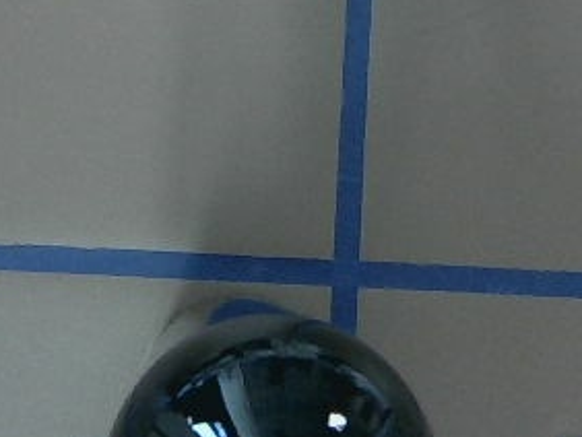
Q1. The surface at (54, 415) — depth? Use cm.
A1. 35.1 cm

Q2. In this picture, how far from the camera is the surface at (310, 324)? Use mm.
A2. 207 mm

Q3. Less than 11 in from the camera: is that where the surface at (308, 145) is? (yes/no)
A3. no

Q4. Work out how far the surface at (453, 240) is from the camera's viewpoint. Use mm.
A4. 366 mm

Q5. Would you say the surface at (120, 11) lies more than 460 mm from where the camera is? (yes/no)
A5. no

